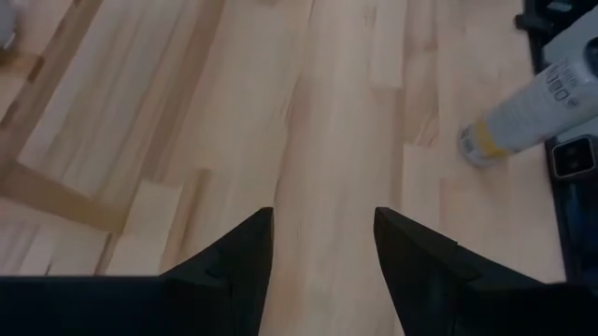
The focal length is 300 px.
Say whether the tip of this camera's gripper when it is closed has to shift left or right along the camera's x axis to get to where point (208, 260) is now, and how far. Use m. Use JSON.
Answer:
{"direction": "left", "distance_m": 0.030}

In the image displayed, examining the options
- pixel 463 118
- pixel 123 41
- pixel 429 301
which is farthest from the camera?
pixel 463 118

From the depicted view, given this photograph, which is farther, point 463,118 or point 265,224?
point 463,118

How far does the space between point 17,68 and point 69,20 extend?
0.038 metres

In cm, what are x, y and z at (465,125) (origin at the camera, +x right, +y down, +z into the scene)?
(21.5, -6.0, 39.3)

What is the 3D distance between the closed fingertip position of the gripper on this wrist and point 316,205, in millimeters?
216

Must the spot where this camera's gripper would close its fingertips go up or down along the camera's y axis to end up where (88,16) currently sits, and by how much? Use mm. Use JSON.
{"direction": "up", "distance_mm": 109}

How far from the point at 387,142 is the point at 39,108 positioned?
318mm

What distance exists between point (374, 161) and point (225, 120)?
17.7 centimetres

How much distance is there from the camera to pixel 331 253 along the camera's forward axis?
310mm

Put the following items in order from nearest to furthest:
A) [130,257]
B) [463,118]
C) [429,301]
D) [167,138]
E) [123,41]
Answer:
[429,301], [130,257], [167,138], [123,41], [463,118]

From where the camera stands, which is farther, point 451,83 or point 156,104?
point 451,83

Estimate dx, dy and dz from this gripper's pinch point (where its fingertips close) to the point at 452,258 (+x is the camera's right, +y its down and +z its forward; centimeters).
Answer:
(2.4, 0.1, -4.1)

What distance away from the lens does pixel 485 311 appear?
5.3cm

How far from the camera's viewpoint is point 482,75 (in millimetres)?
428

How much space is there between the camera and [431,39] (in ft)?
1.426

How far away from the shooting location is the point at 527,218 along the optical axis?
0.362m

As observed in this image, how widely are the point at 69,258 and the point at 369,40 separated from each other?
42.4cm

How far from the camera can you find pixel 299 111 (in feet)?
1.179

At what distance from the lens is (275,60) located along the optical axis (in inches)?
14.93

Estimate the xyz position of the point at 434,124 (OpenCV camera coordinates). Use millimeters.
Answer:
(169, -59, 385)

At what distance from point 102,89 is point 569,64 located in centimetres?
44.5

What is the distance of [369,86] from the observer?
0.389 m

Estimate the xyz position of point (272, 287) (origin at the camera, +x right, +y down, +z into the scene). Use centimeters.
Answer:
(-2.8, 11.1, 29.0)

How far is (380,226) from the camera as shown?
9.9 cm

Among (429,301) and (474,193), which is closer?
(429,301)

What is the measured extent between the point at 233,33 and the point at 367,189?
258 millimetres
